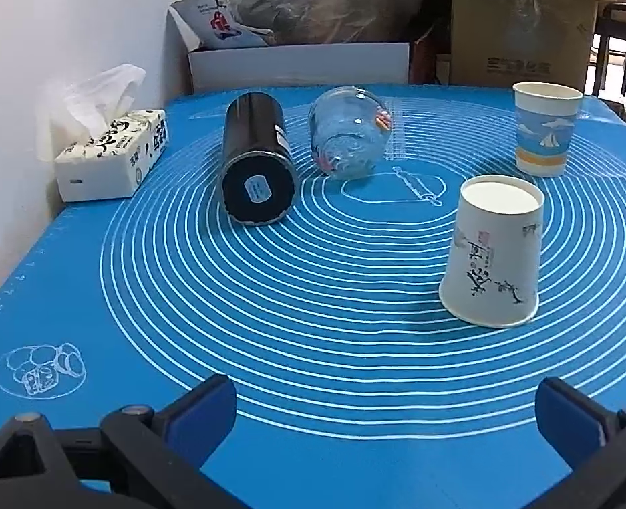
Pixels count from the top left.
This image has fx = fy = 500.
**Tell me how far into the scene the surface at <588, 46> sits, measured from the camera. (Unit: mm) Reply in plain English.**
687 mm from the camera.

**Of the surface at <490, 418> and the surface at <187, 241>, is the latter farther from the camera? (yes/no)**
Yes

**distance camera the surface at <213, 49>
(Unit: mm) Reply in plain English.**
The depth is 789 mm.

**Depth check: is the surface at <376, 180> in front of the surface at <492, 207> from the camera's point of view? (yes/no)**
No

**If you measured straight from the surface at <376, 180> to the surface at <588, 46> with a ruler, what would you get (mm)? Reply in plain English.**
About 527 mm.

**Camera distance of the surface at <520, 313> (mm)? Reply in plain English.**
Maybe 292 mm.

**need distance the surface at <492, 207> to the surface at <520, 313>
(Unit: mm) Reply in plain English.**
roughly 74 mm

